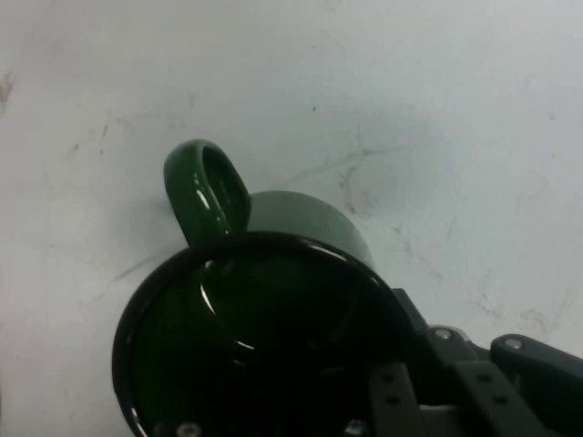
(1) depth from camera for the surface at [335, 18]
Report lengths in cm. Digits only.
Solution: 24.3
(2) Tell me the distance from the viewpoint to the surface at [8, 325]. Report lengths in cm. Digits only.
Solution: 26.1
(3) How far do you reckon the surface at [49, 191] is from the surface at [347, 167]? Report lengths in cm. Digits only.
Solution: 13.6
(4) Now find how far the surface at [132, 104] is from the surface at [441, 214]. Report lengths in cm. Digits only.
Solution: 14.8
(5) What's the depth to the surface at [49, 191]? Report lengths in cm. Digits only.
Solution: 25.4
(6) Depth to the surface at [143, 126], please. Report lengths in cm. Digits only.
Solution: 25.0
